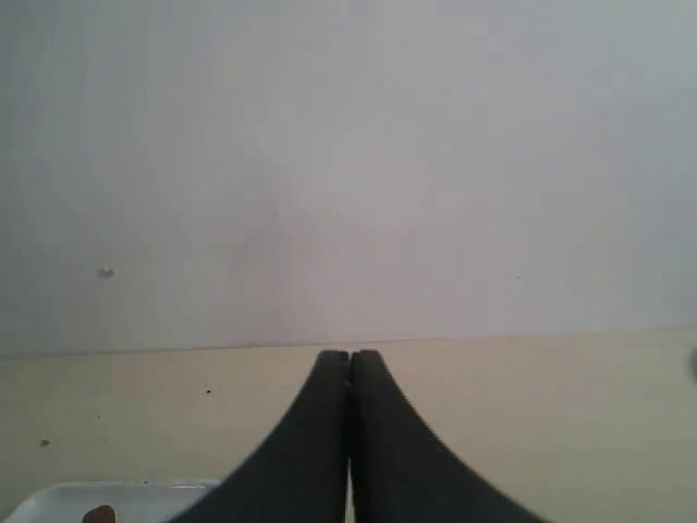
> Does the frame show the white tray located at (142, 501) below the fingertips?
yes
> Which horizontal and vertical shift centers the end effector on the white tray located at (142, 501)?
0.174 metres left and 0.297 metres down
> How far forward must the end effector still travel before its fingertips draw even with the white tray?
0.258 metres
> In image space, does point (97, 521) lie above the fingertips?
no
